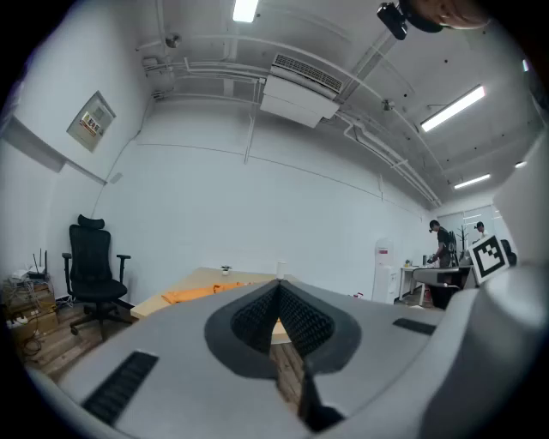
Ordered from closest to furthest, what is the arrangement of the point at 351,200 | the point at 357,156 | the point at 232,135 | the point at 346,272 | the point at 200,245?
the point at 200,245
the point at 232,135
the point at 346,272
the point at 351,200
the point at 357,156

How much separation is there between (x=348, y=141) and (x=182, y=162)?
9.532ft

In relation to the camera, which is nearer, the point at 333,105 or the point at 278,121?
the point at 333,105

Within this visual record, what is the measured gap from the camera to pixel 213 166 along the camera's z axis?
1.393 metres

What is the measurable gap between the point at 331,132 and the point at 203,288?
2.916 meters

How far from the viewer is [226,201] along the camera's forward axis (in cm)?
138.1

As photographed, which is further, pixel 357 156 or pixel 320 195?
pixel 357 156

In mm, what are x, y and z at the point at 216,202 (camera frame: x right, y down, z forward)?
(-667, -174, 1345)

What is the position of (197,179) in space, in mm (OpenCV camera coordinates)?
(-910, -448, 1318)

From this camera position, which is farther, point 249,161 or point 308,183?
point 308,183

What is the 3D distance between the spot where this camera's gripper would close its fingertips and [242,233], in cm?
132.6

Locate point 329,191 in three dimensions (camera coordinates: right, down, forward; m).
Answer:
(0.779, -0.399, 1.817)

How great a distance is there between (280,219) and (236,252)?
632mm

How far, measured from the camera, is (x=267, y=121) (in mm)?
1730

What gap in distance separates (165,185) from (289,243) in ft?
5.259

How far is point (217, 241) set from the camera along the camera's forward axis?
1.284m

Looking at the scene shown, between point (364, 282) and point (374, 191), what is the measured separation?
1694 mm

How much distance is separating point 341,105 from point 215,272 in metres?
2.673

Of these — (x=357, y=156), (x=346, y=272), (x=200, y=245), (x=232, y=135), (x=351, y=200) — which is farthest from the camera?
(x=357, y=156)

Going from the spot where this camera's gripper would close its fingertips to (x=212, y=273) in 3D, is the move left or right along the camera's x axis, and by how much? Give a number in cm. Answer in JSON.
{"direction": "left", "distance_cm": 57.7}

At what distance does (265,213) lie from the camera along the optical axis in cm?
148.4

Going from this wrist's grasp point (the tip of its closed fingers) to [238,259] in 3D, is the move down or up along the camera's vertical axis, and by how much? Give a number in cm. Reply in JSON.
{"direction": "down", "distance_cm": 38.4}

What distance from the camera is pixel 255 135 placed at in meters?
1.628

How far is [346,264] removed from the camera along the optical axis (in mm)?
1702

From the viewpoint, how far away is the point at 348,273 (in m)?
1.688

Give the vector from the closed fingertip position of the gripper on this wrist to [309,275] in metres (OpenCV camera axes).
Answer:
(0.392, 0.660, 1.403)

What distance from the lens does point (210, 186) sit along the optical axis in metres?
1.353
